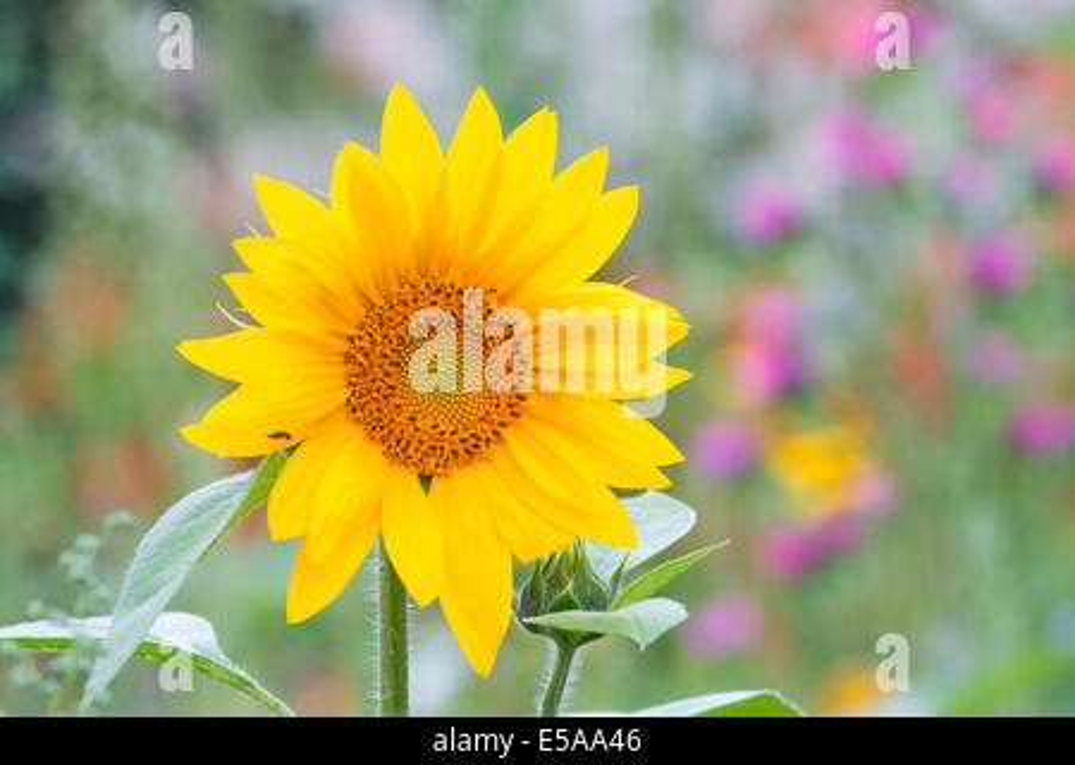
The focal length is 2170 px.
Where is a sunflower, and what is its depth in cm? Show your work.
Location: (371, 355)
Endpoints: (476, 92), (476, 670)
Size in pixels = 670 - 92 = 578 px
Actual size: about 13.7 cm
Distance from the camera = focal length * actual size / size in pixels = 2170 * 13.7 / 578 = 51.4 cm
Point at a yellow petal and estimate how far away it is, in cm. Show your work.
Location: (474, 572)
Endpoints: (459, 472), (486, 675)
Size in pixels = sqrt((486 - 459)^2 + (675 - 472)^2) = 205 px
Actual size: about 4.8 cm
Distance from the camera = focal length * actual size / size in pixels = 2170 * 4.8 / 205 = 50.8 cm
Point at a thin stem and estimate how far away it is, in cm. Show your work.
Location: (390, 641)
Endpoints: (383, 543), (395, 715)
Size in pixels = sqrt((395 - 383)^2 + (715 - 543)^2) = 172 px
Actual size: about 4.0 cm
Distance from the camera = focal length * actual size / size in pixels = 2170 * 4.0 / 172 = 50.5 cm
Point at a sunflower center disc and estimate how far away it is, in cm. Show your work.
Location: (419, 407)
Endpoints: (400, 288), (450, 469)
Size in pixels = sqrt((450 - 400)^2 + (469 - 288)^2) = 188 px
Actual size: about 4.6 cm
Distance from the camera = focal length * actual size / size in pixels = 2170 * 4.6 / 188 = 53.1 cm
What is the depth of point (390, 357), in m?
0.541
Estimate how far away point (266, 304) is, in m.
0.504
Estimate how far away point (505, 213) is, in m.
0.516
